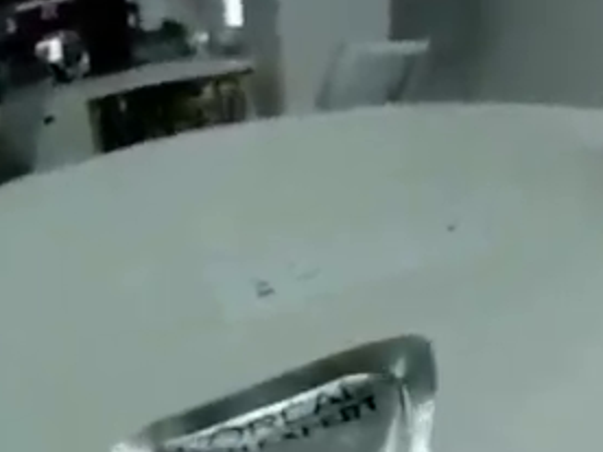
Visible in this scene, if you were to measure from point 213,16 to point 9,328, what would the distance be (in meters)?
5.113

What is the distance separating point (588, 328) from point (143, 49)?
3.962 meters

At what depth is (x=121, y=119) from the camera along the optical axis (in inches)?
121.96

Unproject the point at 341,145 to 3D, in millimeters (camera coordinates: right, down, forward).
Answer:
(62, -129, 726)

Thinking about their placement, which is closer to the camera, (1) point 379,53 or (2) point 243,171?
(2) point 243,171

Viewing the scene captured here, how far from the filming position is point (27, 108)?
1591 millimetres

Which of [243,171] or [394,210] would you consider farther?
[243,171]

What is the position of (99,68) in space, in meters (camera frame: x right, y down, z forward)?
(-1.748, -1.472, 3.684)

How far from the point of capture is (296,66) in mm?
2663

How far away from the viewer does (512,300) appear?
0.339 m

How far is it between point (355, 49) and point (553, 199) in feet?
1.978

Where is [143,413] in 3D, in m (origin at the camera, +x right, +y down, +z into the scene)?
(-0.099, 0.110, 0.255)

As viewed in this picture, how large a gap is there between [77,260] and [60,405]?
0.208 meters

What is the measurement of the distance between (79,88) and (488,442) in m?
2.714

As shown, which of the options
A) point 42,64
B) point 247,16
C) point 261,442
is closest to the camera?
point 261,442

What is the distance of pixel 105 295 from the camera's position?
0.377m

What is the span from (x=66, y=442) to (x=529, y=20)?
299.2 centimetres

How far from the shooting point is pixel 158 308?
355mm

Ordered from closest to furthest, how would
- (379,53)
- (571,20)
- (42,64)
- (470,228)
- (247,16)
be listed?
(470,228) → (379,53) → (571,20) → (247,16) → (42,64)

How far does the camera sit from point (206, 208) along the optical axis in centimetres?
52.5

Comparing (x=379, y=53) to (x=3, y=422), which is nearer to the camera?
(x=3, y=422)

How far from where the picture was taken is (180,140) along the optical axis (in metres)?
0.827

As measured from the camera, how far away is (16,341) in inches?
12.97
